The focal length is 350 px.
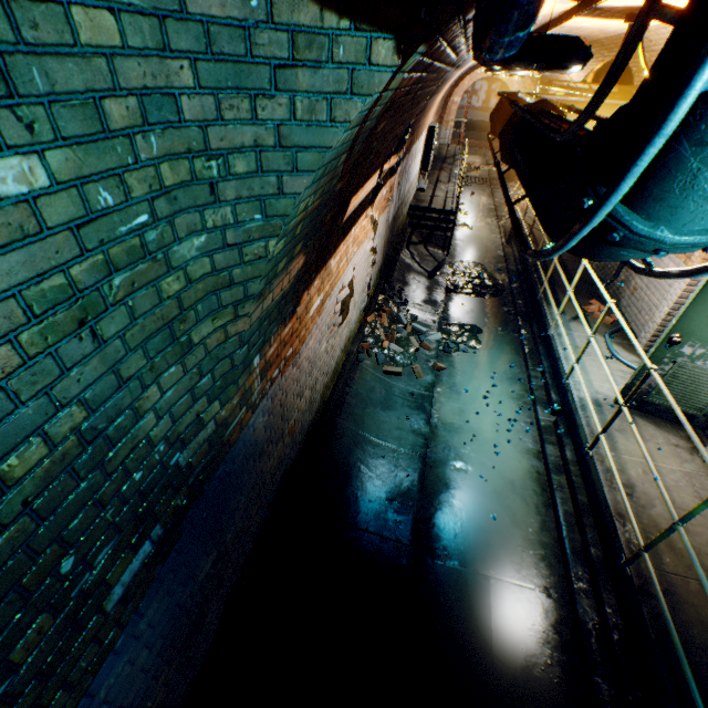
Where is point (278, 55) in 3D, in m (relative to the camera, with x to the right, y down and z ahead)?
(-0.27, -1.07, 1.26)

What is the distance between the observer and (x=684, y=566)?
312 cm

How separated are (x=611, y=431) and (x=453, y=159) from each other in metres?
16.6

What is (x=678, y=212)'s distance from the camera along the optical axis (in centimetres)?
103

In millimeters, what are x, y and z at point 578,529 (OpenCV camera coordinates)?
(2655, 2078, 4195)

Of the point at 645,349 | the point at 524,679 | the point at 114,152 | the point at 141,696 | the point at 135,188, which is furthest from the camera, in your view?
the point at 645,349

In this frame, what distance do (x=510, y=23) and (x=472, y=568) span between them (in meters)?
4.54

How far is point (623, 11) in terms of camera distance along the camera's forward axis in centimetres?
302

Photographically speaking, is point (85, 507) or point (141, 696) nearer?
point (85, 507)

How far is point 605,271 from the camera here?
7430mm

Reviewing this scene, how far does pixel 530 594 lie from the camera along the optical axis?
3768 mm

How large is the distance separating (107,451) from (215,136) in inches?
47.6

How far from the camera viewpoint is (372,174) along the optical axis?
4.02 m

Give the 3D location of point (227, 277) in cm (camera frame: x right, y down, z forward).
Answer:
(-58, -35, 162)

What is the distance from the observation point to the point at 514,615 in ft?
11.9

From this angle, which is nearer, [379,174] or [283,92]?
[283,92]

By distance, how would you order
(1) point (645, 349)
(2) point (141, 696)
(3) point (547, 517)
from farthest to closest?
(1) point (645, 349) > (3) point (547, 517) > (2) point (141, 696)

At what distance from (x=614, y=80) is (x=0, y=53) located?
1677 mm

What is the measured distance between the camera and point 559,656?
133 inches

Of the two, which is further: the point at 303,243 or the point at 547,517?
the point at 547,517

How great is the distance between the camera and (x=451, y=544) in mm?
4117

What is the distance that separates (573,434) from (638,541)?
215cm

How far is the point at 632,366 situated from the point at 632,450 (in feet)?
5.64
